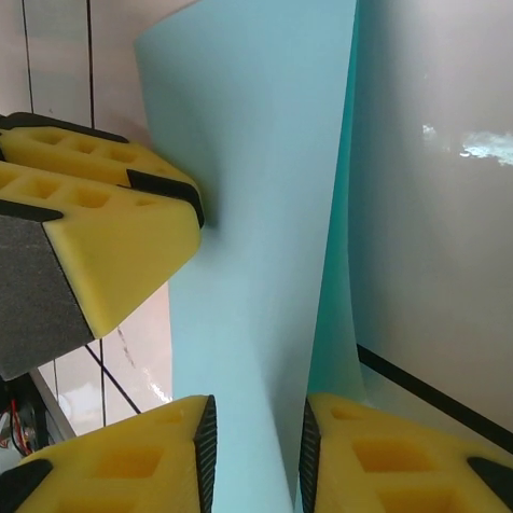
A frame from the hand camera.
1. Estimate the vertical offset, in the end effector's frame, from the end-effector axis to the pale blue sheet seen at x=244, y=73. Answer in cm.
The gripper should go 6.6 centimeters up.
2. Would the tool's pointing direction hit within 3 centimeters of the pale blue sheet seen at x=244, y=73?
No.
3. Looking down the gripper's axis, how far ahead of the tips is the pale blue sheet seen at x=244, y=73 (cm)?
About 5.4 centimeters, forward only.
